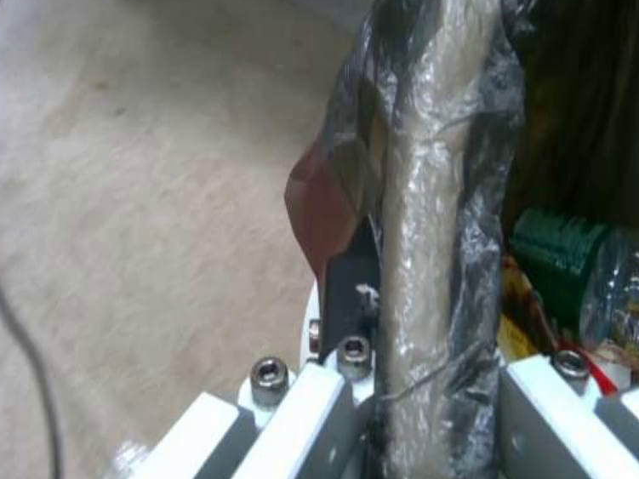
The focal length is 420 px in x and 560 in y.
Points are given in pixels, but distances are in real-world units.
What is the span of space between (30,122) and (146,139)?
169 millimetres

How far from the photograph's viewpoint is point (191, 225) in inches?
20.24

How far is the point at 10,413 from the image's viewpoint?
43.9 centimetres

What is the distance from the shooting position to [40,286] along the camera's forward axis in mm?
492

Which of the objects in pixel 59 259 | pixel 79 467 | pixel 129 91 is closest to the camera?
pixel 79 467

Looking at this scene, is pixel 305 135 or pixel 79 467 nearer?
pixel 79 467

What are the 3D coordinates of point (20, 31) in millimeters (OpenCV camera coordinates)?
(-458, -239, 650)

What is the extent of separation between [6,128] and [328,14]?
1.518 feet

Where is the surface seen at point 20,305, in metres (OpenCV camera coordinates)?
(-0.344, 0.057, 0.484)

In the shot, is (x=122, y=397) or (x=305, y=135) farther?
(x=305, y=135)

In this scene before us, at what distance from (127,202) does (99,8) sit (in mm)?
291

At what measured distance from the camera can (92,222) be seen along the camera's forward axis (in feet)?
1.709

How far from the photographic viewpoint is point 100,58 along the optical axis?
24.53 inches

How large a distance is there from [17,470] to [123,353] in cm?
12.6

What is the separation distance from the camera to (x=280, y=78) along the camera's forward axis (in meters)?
0.597

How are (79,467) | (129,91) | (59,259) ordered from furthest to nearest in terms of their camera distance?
(129,91) → (59,259) → (79,467)

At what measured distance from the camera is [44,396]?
44.5 centimetres

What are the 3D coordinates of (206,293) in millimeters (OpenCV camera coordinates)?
(-130, 47, 480)

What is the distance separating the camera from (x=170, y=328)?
1.532ft

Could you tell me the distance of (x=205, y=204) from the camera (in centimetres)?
52.4

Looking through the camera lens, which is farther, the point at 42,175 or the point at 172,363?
the point at 42,175

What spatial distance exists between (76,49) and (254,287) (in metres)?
0.415

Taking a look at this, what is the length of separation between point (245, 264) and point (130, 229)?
5.91 inches
